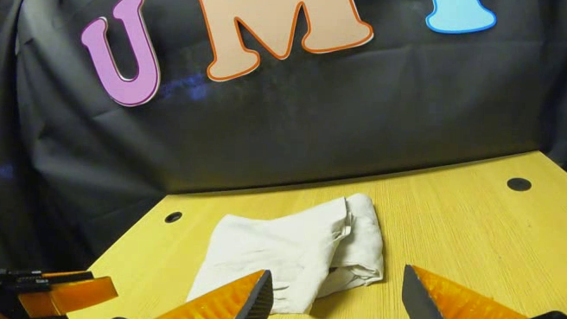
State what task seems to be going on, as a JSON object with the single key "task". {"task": "folding or handling a cloth"}
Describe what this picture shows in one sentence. A partly folded white cloth lies on a light wooden table between orange gripper fingers, in front of a black fabric backdrop decorated with large colourful letters.
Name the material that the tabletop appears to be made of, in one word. Wood
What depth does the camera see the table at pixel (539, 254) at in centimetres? 25.3 centimetres
